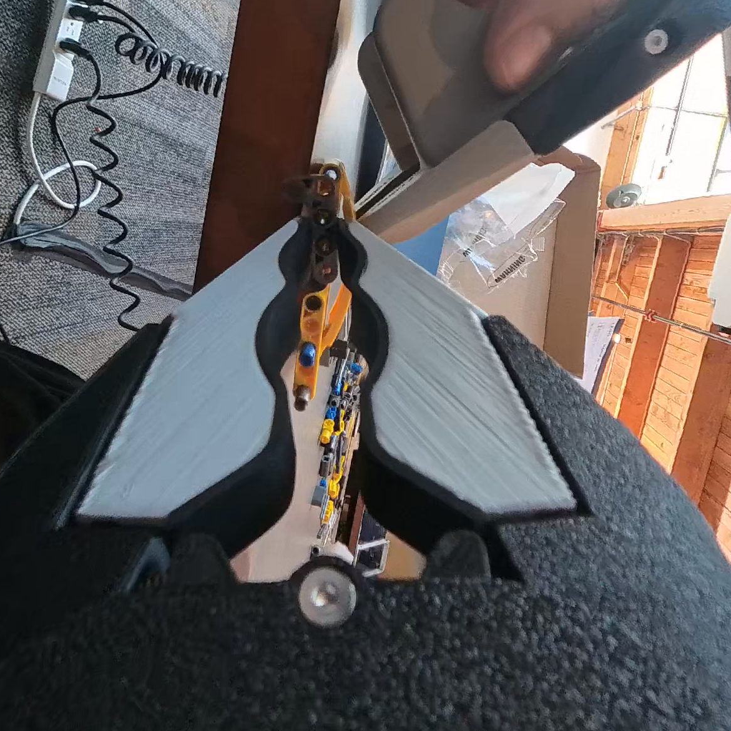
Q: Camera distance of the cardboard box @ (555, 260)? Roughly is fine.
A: Approx. 74cm
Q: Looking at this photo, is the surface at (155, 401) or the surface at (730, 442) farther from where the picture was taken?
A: The surface at (730, 442)
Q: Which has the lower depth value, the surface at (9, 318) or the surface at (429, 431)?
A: The surface at (429, 431)
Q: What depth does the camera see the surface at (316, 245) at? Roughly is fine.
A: Approx. 14cm
